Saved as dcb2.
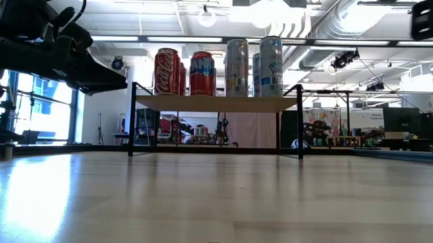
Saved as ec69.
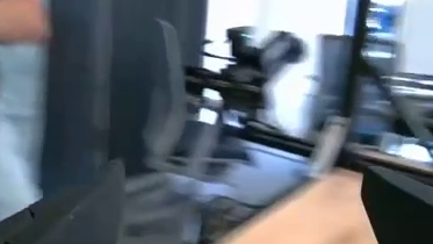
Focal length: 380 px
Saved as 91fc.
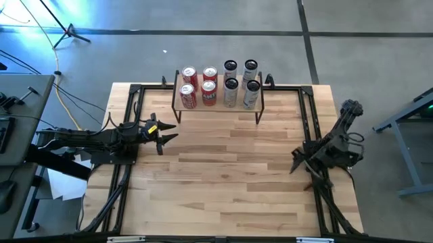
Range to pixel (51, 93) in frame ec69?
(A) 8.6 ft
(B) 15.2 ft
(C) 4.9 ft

(C)

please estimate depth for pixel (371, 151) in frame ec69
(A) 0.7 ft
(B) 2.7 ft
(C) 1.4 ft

(B)

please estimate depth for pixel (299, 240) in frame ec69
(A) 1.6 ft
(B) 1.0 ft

(A)

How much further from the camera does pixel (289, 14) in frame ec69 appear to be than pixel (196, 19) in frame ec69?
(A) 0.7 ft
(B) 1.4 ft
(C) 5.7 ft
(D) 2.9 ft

(D)

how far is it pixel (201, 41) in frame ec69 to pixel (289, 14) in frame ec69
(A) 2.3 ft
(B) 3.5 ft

(B)

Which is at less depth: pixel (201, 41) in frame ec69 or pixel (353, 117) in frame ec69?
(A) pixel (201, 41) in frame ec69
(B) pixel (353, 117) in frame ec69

(B)

